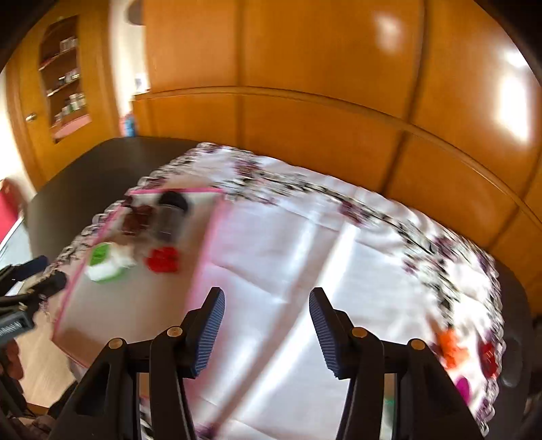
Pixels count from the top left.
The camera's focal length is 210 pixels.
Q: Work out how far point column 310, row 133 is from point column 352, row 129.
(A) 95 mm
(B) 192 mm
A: (A)
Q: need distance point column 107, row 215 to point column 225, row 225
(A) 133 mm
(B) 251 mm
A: (B)
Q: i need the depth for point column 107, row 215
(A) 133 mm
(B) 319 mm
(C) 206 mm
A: (B)
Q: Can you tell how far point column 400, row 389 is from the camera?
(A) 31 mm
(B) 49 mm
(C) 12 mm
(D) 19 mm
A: (B)
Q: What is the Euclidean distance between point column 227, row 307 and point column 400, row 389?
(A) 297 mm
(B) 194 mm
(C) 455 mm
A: (B)
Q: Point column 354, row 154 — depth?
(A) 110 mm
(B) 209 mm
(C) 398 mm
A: (C)
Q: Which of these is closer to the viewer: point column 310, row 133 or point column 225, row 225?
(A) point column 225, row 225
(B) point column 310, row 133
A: (A)
